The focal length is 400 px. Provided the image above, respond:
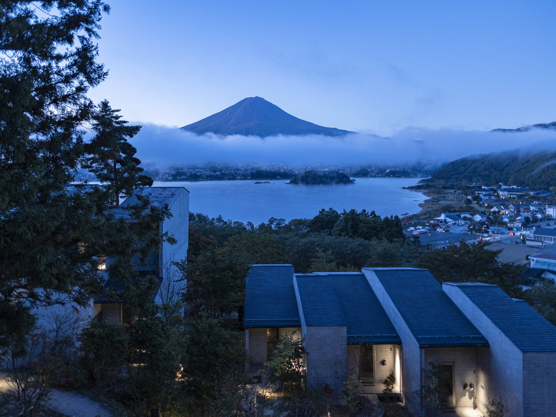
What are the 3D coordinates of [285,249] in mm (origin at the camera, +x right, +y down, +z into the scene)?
(473, 2823, 27594)

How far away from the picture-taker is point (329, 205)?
6294cm

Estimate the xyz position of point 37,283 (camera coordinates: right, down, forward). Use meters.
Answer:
(-3.26, 1.02, 5.26)

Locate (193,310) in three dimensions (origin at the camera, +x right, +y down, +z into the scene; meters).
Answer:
(-3.03, 3.66, 14.18)

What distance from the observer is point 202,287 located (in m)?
13.4

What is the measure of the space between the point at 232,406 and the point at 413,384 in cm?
504

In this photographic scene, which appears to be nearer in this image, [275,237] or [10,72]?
[10,72]

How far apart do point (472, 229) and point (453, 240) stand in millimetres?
12378

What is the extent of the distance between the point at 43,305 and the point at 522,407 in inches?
375

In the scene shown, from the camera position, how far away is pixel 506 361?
29.8 ft

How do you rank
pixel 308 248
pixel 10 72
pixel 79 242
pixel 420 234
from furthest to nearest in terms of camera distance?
1. pixel 420 234
2. pixel 308 248
3. pixel 79 242
4. pixel 10 72

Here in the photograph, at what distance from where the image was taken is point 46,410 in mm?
7331

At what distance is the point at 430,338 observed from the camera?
9970 mm

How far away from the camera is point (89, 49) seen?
6433 millimetres

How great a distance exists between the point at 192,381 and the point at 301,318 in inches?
158

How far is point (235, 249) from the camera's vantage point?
22788 mm

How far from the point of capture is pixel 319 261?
22279mm

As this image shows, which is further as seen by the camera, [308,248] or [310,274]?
[308,248]

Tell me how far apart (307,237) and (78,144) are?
2574 centimetres

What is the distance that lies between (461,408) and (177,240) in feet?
34.6

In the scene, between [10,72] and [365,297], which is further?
[365,297]

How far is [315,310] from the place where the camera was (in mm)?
11159

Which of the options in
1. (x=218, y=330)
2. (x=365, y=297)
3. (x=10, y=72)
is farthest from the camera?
(x=365, y=297)
